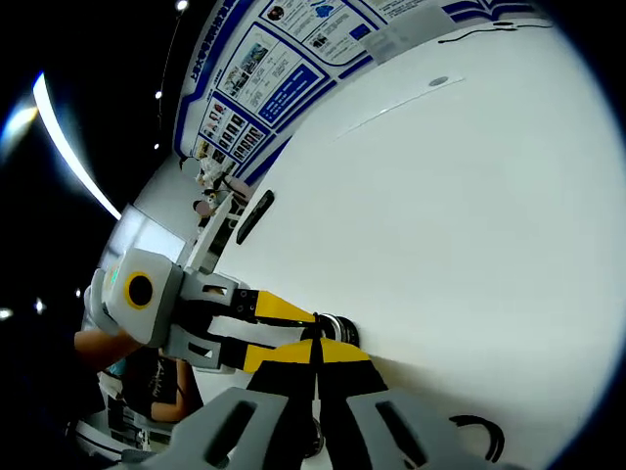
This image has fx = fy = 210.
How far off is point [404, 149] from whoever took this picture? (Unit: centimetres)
Looks like 20 centimetres.
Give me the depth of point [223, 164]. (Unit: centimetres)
About 325 centimetres from the camera.
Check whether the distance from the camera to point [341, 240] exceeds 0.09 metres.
Yes.
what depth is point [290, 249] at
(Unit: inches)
Maybe 11 inches.
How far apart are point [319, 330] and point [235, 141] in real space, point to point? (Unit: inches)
About 128 inches.
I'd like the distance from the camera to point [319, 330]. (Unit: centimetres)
Approximately 13 centimetres.
